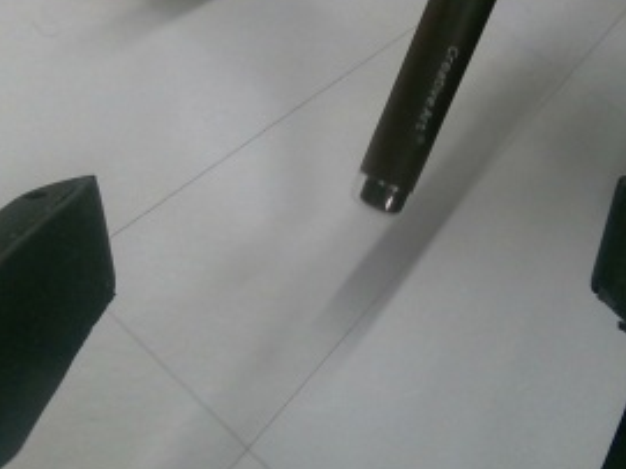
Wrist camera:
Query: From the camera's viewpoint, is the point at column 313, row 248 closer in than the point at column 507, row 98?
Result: yes
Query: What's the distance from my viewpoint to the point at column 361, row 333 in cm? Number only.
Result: 19.9
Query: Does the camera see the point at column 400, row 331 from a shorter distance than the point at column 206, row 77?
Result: yes
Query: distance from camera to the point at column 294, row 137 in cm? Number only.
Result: 24.4
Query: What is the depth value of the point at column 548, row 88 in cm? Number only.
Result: 31.4
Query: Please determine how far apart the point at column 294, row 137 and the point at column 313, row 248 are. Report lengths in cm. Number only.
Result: 6.2
